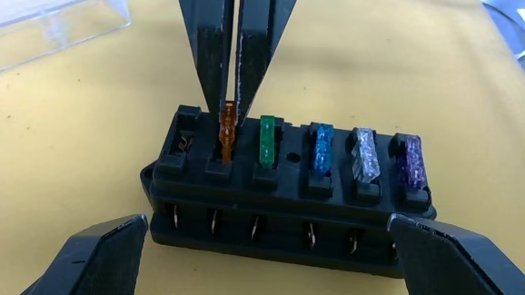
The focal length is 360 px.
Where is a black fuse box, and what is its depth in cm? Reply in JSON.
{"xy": [283, 214], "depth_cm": 11.8}
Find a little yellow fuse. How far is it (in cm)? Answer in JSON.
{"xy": [267, 121], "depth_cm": 12.4}
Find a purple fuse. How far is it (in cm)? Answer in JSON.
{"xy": [411, 162], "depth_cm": 11.6}
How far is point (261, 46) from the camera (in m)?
0.102
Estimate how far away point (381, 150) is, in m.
0.125
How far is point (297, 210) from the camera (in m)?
0.118
